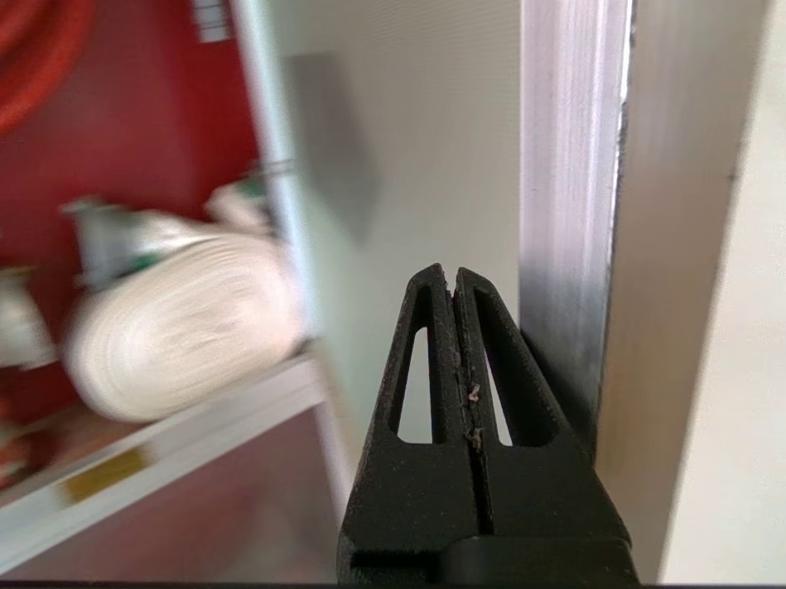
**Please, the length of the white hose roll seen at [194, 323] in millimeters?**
274 millimeters

